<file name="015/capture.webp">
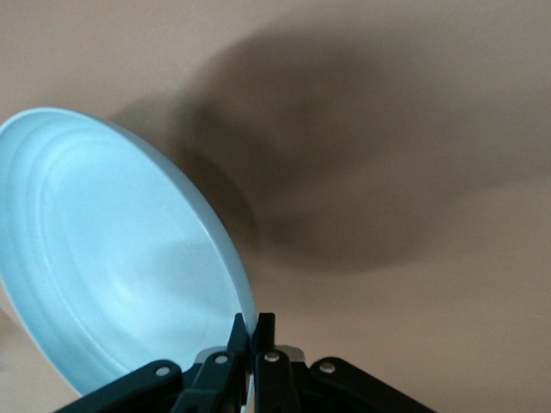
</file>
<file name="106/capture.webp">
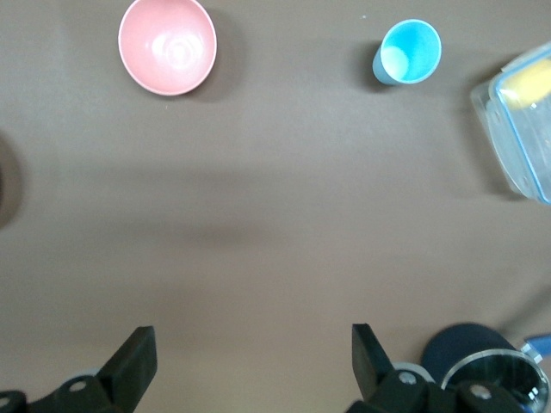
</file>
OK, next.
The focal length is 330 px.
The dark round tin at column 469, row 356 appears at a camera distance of 50.3 centimeters.
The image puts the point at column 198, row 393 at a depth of 61.7 centimeters.
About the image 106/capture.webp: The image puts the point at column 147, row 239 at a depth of 56.0 centimeters.
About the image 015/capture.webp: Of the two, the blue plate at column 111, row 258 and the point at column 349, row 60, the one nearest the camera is the point at column 349, row 60.
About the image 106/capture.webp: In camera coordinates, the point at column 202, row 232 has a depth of 55.5 centimeters.
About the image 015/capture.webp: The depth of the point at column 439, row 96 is 18.5 centimeters.
